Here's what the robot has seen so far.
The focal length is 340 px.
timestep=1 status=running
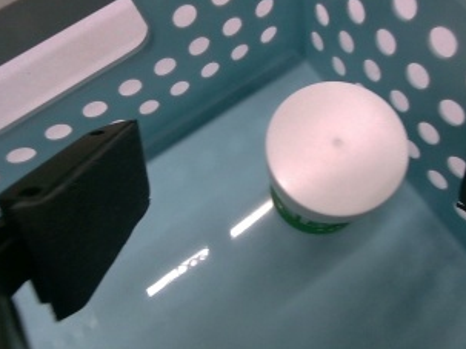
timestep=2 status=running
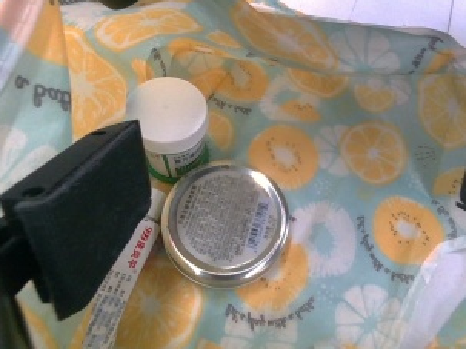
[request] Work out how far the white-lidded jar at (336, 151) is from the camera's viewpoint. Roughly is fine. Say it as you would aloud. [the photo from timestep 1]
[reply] four inches
